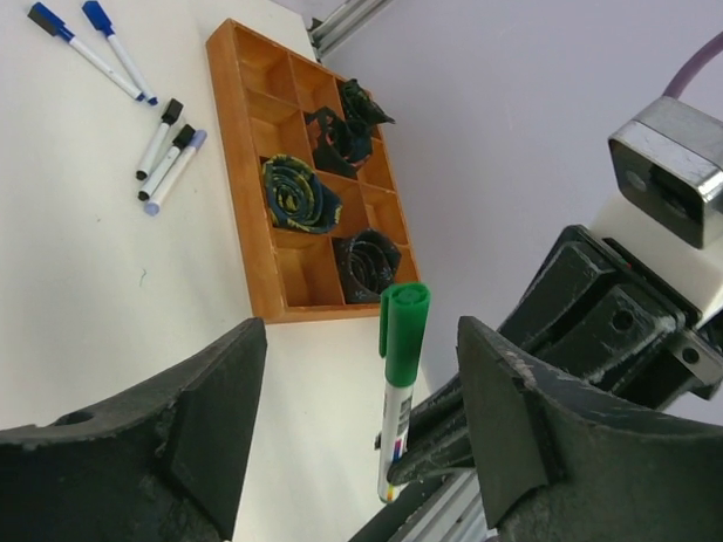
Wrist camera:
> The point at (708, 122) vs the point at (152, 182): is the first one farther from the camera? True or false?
false
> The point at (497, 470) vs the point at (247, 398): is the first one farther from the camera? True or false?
false
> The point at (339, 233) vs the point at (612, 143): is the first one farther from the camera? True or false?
true
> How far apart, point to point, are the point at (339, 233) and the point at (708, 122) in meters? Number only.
0.456
